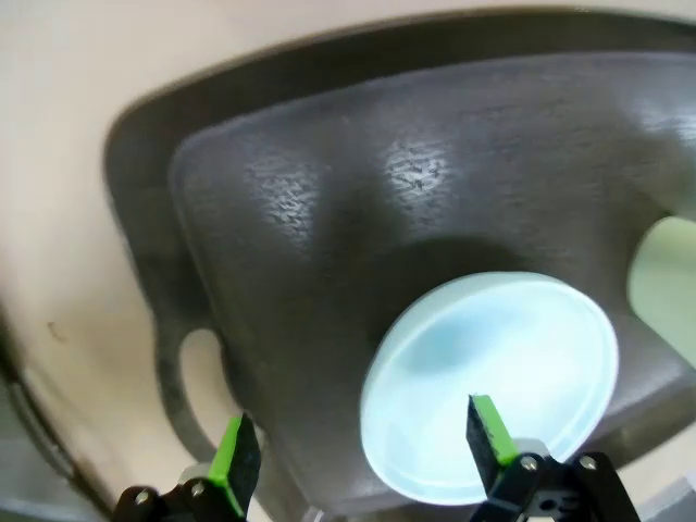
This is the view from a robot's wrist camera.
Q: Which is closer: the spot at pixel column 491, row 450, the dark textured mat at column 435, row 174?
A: the spot at pixel column 491, row 450
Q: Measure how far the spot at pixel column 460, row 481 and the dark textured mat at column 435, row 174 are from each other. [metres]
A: 0.140 meters
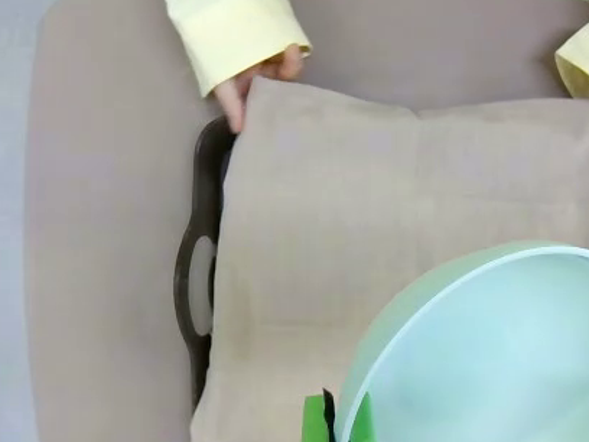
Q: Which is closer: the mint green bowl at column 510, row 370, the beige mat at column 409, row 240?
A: the mint green bowl
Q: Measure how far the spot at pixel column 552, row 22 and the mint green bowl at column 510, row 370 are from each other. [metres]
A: 0.441 meters
